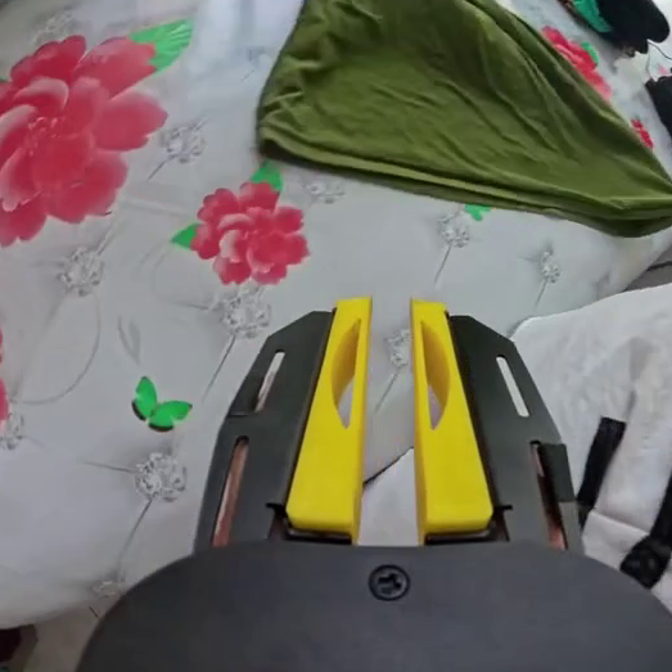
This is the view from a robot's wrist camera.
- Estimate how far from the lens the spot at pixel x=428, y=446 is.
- 7.5 centimeters
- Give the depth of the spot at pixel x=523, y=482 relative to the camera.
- 6.4 centimeters
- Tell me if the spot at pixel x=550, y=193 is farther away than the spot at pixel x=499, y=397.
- Yes
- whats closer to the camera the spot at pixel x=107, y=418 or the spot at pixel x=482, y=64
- The spot at pixel x=107, y=418
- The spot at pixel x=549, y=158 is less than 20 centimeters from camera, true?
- No
